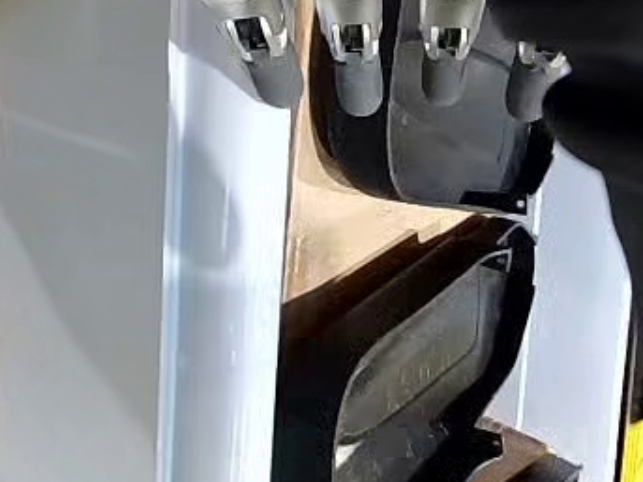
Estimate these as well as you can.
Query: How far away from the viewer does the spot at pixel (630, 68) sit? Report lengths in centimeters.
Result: About 5.3 centimeters
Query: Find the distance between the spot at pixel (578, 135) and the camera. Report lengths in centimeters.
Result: About 6.3 centimeters
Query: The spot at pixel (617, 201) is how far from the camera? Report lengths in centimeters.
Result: About 6.4 centimeters
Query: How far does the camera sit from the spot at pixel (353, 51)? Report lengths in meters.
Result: About 0.160 meters
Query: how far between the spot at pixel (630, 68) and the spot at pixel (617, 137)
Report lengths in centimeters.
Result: About 0.8 centimeters
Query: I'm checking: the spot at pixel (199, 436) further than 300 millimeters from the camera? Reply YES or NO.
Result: NO
